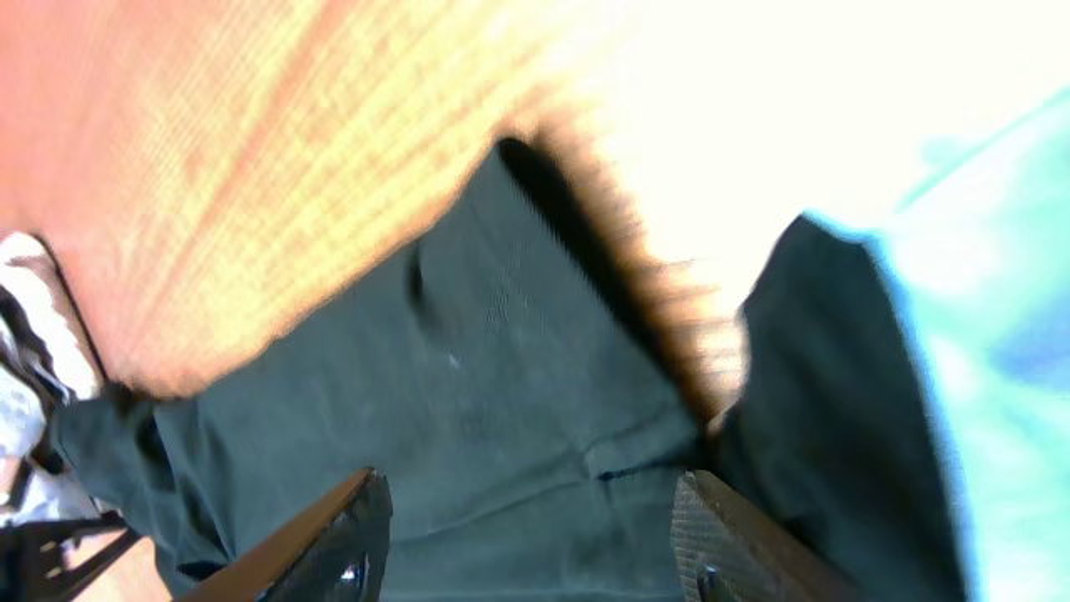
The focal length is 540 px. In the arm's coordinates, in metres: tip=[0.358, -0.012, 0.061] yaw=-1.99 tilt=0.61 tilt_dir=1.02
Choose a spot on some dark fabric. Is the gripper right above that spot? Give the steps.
Dark fabric: pixel (826, 459)
Going straight down, the gripper lands at: (680, 351)
Gap right in the image ≈ 0.041 m
Gap up in the image ≈ -0.010 m
Image right, in the arm's axes = (cos(yaw), sin(yaw)) = (cos(-1.99), sin(-1.99)) = (-0.407, -0.913)
Image up, in the arm's axes = (-sin(yaw), cos(yaw)) = (0.913, -0.407)
Move = gap right × image right + gap up × image up = 0.041 × (-0.407, -0.913) + (-0.010) × (0.913, -0.407) = (-0.026, -0.033) m
New position = tip + move = (0.358, -0.012) + (-0.026, -0.033) = (0.332, -0.045) m
Distance to move = √((-0.026)² + (-0.033)²) = 0.042 m
Lined up (within 0.02 m)? 0.042 ≥ 0.02, so no
